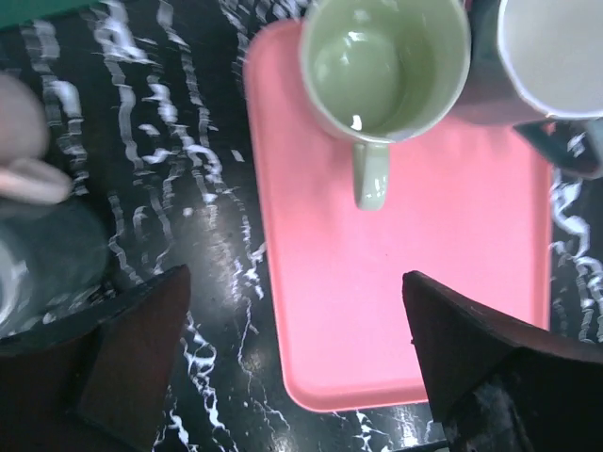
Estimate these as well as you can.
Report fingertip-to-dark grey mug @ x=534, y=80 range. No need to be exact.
0.14 m
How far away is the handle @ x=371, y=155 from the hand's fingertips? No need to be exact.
0.09 m
